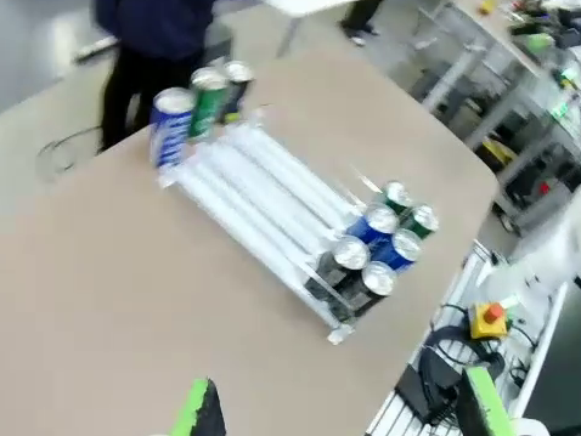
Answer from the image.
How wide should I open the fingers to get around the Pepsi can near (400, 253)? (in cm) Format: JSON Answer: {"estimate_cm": 4.4}
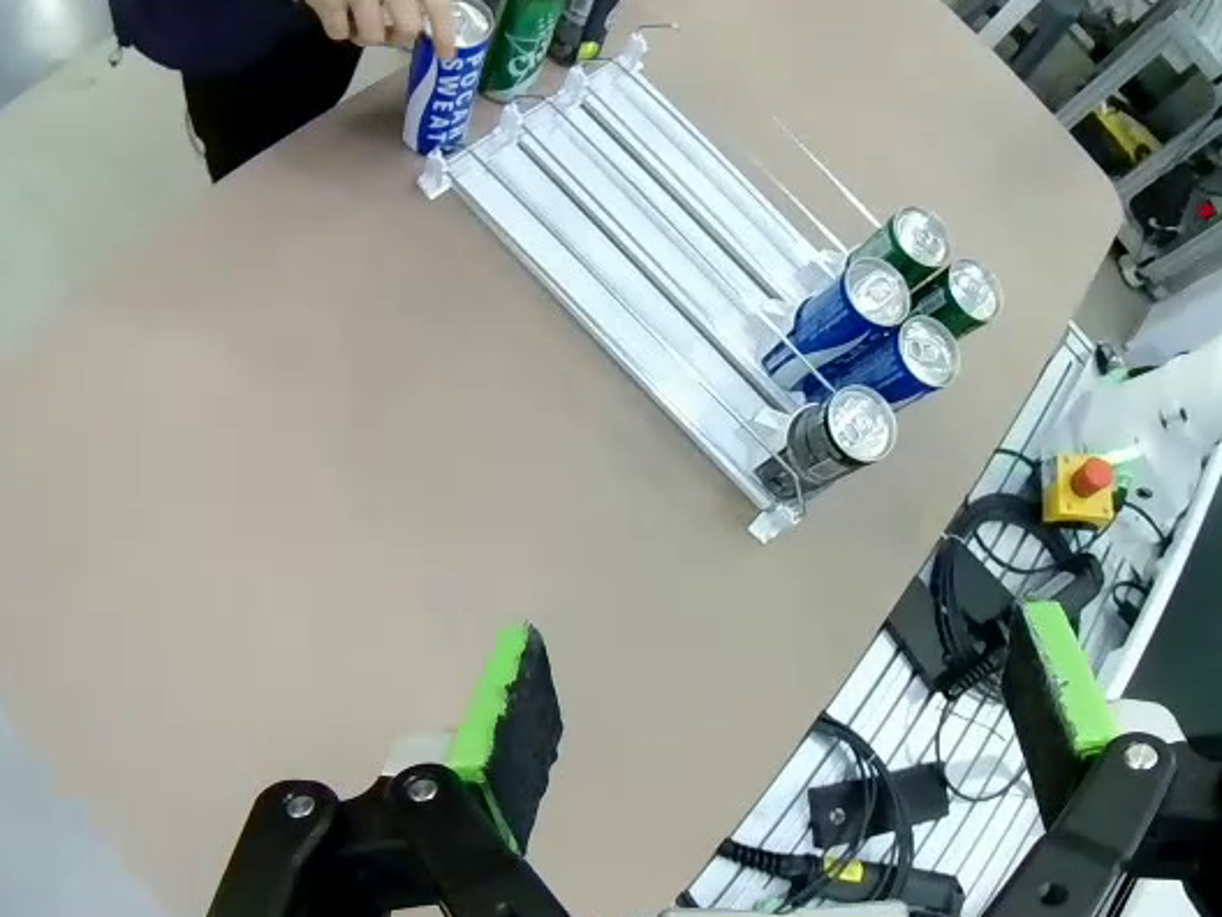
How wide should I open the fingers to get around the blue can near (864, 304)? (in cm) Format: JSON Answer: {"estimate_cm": 4.3}
